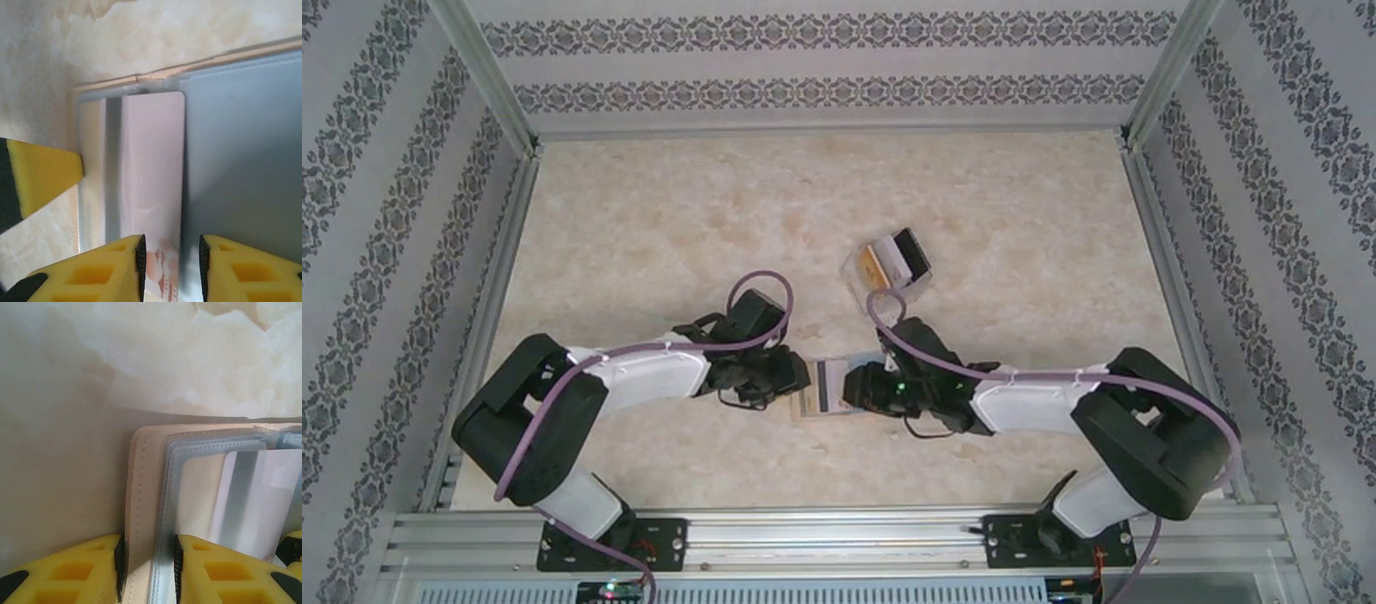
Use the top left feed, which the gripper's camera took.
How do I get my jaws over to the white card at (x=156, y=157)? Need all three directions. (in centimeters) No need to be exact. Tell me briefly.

Move 1 cm left, 2 cm up and 3 cm forward.

